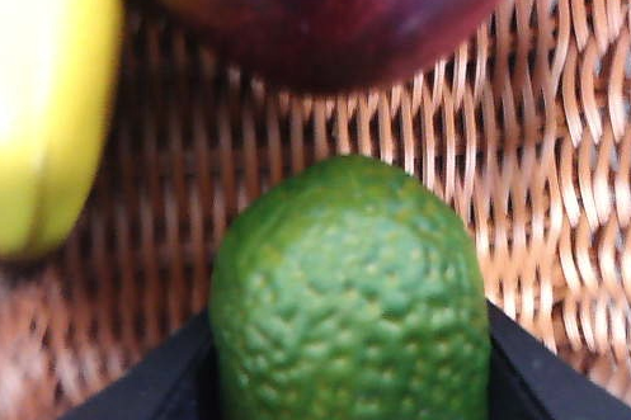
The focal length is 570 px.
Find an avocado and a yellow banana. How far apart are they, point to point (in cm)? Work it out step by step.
Avocado: pixel (347, 307), depth ≈ 8.1 cm
Yellow banana: pixel (12, 53), depth ≈ 9.2 cm
Difference across the image ≈ 6.5 cm
Depth difference = 9.2 − 8.1 = 1.1 cm
Distance = √(difference across the image² + depth difference²) = √(6.5² + 1.1²) = 6.6 cm
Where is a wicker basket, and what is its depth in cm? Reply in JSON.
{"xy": [596, 116], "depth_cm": 13.9}
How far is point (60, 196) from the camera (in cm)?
10.4
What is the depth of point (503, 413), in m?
0.090
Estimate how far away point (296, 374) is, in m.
0.079
